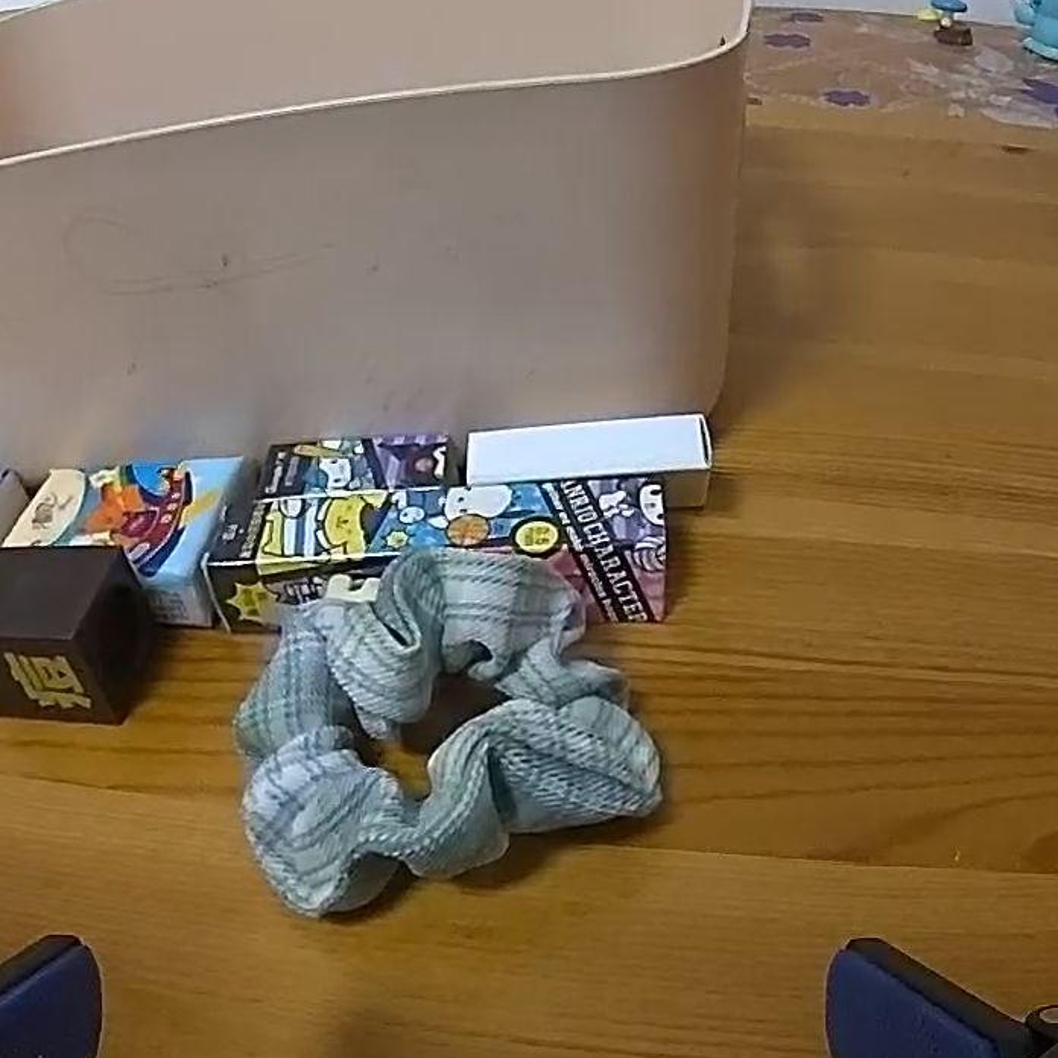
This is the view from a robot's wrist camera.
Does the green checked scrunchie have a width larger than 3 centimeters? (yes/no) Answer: yes
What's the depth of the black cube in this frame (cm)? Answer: 25.4 centimeters
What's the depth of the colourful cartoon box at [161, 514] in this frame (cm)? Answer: 29.1 centimeters
